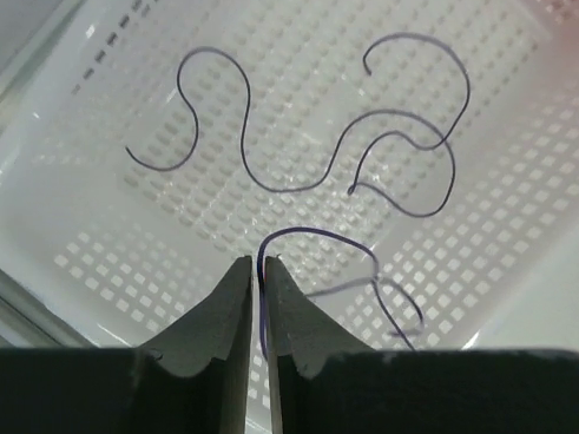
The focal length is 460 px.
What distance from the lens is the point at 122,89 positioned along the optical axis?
11.36 inches

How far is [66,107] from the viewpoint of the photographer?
0.743ft

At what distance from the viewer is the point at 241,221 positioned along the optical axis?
0.336 m

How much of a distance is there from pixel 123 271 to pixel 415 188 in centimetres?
21.2

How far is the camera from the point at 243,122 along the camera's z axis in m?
0.318

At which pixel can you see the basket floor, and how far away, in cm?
[296, 64], 31.2 cm

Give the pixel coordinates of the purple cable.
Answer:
(302,229)

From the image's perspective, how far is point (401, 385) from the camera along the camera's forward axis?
30 millimetres

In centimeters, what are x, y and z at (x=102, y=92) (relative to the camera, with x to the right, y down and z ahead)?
(-11.6, -7.6, 27.0)

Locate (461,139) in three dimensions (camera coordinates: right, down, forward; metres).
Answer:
(0.121, -0.055, 0.334)

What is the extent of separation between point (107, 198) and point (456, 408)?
317 millimetres

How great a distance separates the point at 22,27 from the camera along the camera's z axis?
301 millimetres

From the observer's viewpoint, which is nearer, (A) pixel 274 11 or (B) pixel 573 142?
(B) pixel 573 142

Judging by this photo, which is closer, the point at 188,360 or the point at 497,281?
the point at 188,360

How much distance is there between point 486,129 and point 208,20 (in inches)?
8.17

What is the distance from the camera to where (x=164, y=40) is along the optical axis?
293 mm

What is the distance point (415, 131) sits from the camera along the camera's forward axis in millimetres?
331

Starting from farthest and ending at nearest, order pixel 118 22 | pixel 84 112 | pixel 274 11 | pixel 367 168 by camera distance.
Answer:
pixel 367 168 > pixel 274 11 > pixel 84 112 > pixel 118 22

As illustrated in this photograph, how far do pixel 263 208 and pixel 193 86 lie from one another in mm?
99
